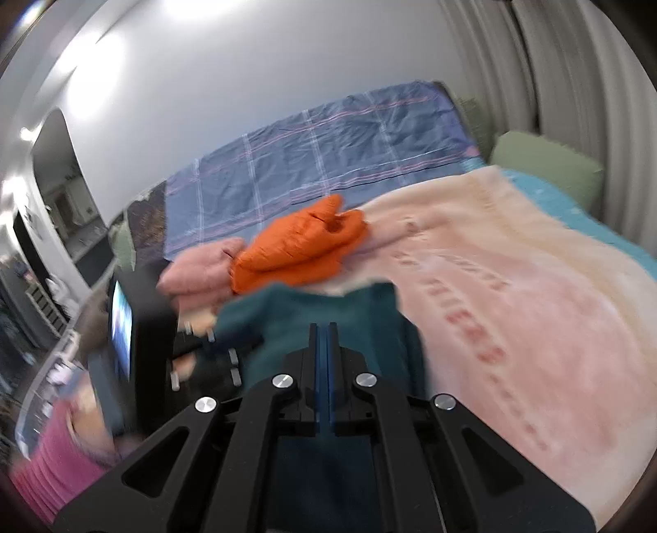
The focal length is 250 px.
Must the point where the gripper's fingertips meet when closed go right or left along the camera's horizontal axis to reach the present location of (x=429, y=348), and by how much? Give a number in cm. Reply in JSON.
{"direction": "right", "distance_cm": 11.4}

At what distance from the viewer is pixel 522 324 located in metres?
0.21

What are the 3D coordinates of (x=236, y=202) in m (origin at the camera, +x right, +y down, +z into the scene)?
(-0.420, -0.310, 1.102)

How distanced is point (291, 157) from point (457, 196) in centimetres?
74.7

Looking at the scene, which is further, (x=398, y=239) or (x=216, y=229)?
(x=216, y=229)

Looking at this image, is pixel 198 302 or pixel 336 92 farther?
pixel 336 92

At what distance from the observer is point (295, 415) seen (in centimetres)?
6.9

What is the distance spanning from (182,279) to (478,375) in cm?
55.8

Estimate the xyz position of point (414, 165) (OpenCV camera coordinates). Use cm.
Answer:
(36.5, -42.2, 93.0)

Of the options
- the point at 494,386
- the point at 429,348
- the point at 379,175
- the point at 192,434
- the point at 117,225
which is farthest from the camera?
the point at 117,225

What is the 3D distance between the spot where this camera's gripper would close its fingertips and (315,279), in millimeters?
319

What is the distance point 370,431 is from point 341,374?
0.02 m

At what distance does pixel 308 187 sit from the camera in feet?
3.36

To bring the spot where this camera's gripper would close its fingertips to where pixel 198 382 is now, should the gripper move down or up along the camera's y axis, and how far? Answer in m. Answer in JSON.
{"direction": "down", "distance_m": 0.048}

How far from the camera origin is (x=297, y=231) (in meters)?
0.45

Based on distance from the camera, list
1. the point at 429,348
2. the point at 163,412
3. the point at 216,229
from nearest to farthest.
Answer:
the point at 163,412 → the point at 429,348 → the point at 216,229

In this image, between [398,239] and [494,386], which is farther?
[398,239]

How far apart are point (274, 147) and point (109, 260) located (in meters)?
1.57

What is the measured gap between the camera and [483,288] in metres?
0.28

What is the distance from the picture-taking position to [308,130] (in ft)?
3.37

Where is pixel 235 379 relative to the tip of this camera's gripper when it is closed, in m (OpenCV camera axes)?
(-0.071, 0.049, 0.043)

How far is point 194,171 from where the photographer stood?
3.741 feet

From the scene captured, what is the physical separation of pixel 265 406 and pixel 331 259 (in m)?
0.38

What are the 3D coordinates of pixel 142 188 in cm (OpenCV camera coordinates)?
(-122.5, -53.2, 129.1)

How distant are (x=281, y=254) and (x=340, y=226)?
0.13 metres

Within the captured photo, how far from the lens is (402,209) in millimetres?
642

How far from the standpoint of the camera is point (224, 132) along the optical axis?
1151mm
